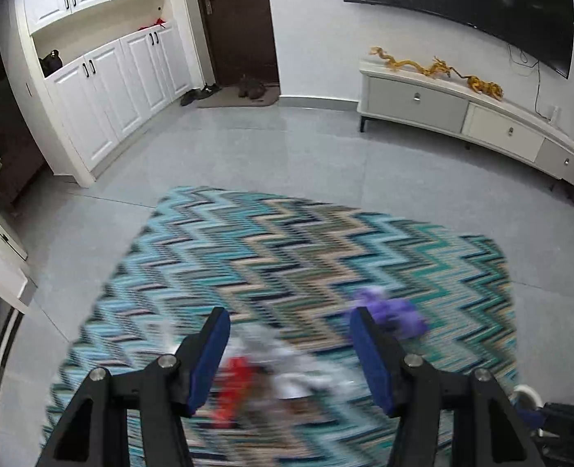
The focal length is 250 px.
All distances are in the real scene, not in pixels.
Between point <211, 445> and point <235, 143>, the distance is 153.5 cm.
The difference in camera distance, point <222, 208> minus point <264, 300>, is 10.9 cm.
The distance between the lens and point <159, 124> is 195.1 cm.
